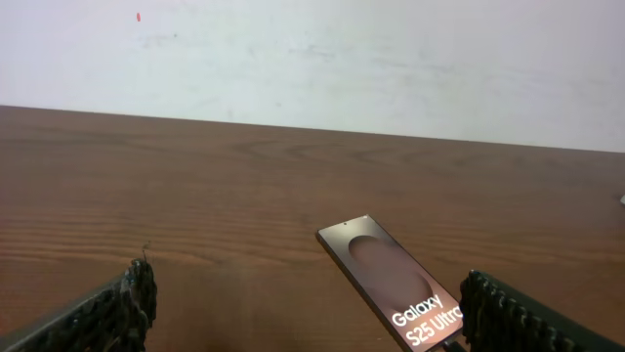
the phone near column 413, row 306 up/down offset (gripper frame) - down 16 centimeters
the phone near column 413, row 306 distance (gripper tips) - 23 centimeters
